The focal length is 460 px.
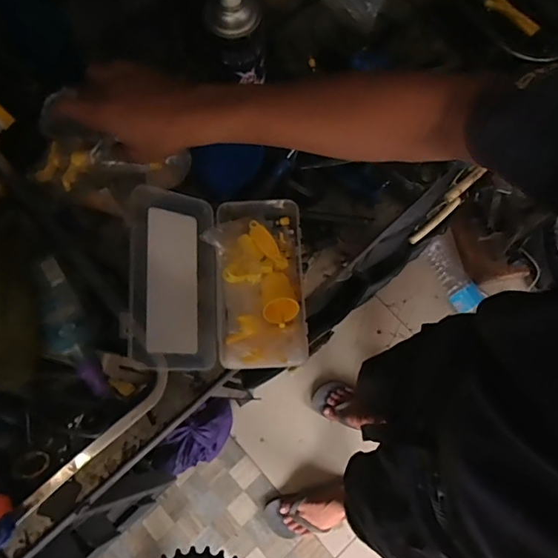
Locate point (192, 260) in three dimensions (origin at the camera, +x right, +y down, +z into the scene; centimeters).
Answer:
(-9.5, -2.1, 51.0)

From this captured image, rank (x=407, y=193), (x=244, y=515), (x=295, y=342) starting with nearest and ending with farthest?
(x=295, y=342), (x=407, y=193), (x=244, y=515)

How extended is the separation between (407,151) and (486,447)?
0.251 m

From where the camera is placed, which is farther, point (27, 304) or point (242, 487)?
point (242, 487)

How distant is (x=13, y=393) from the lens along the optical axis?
1.461ft

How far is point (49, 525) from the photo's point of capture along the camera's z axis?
51.8cm

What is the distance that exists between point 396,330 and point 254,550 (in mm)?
744

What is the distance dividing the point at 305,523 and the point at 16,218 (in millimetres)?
1122

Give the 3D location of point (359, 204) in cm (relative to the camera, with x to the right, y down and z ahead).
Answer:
(10.6, -9.9, 61.0)

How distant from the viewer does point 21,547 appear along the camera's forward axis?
20.09 inches

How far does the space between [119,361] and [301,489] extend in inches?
41.03

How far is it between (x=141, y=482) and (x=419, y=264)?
0.986 meters

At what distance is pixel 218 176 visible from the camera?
605mm

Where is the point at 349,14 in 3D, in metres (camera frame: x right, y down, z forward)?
(0.102, -0.381, 0.660)

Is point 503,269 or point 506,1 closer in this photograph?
point 506,1

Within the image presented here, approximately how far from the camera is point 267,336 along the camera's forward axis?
1.700 feet

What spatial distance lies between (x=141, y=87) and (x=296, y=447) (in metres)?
1.144

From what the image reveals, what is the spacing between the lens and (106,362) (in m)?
0.472

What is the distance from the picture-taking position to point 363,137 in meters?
0.415

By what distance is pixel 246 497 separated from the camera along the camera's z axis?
133.0 centimetres

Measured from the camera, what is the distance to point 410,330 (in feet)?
4.667

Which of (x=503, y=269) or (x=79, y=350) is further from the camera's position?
(x=503, y=269)

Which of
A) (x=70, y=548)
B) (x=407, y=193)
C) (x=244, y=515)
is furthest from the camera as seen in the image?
(x=244, y=515)
